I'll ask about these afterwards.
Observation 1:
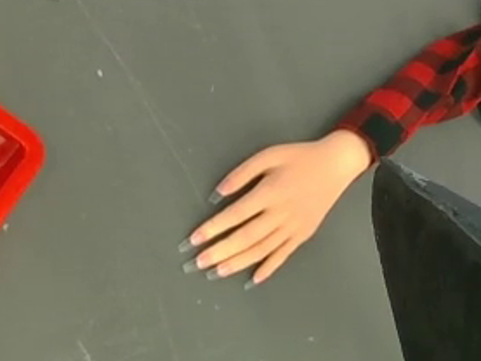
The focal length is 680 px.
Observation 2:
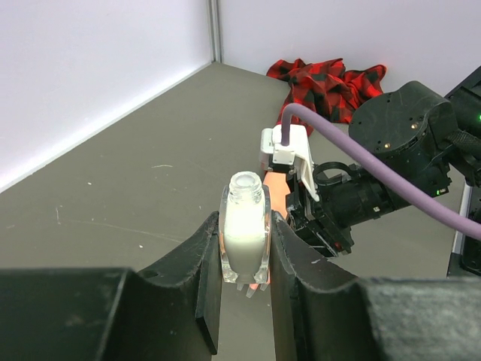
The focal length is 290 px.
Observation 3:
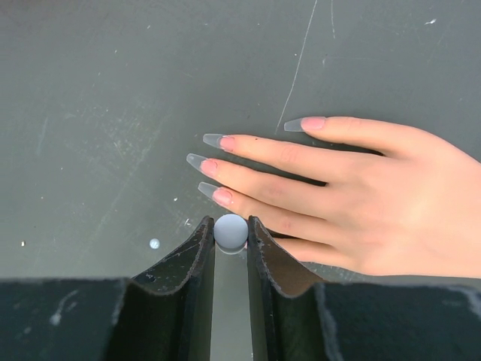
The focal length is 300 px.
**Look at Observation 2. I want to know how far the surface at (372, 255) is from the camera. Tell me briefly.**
Looks like 17.2 inches.

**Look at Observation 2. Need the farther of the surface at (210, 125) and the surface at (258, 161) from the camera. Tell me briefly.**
Farther: the surface at (210, 125)

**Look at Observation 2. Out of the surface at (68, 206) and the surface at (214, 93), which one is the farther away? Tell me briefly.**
The surface at (214, 93), by depth.

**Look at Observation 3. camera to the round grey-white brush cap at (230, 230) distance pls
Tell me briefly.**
Somewhere near 5.0 inches.

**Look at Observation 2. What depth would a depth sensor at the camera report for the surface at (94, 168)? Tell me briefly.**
22.7 inches, roughly.

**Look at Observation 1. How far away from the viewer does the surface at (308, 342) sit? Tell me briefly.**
Close to 24.2 inches.

